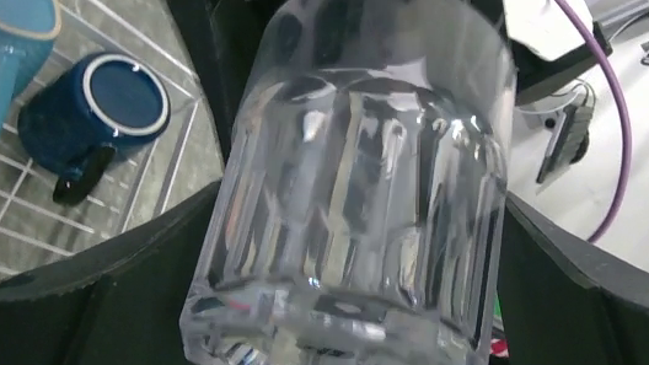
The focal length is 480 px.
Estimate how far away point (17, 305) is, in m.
0.056
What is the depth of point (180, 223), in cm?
10.7
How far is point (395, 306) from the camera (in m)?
0.090
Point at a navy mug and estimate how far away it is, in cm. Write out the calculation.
Location: (105, 109)
Edges: (38, 164), (151, 70)
Size in pixels = √((151 − 38)² + (164 − 70)²) = 147 px
Physical size ≈ 11.7 cm
Distance = focal length × physical size ÷ size in pixels = 480 × 11.7 ÷ 147 = 38.2 cm
